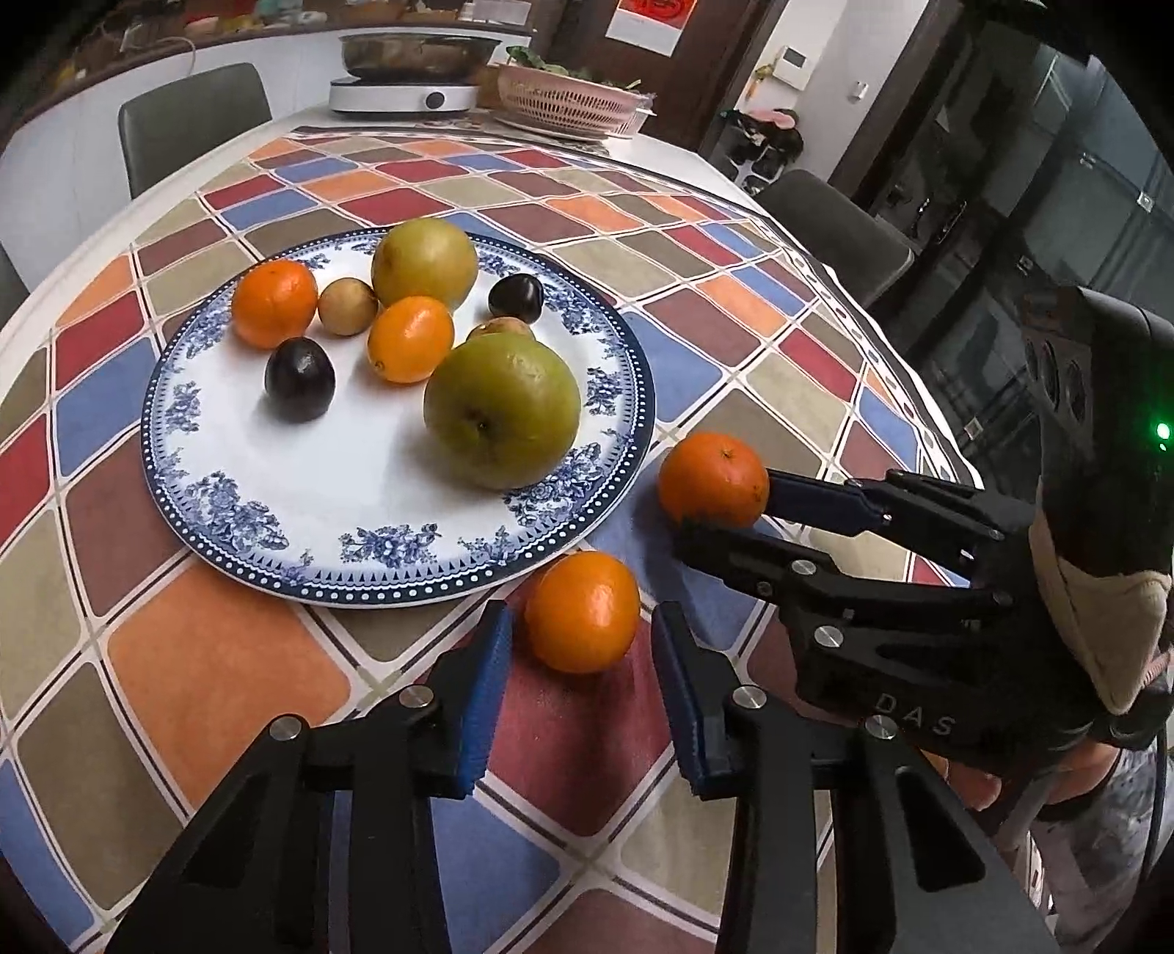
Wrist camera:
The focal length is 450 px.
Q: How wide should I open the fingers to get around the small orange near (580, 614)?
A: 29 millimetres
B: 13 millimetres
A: A: 29 millimetres
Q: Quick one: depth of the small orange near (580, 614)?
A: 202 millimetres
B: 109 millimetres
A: B: 109 millimetres
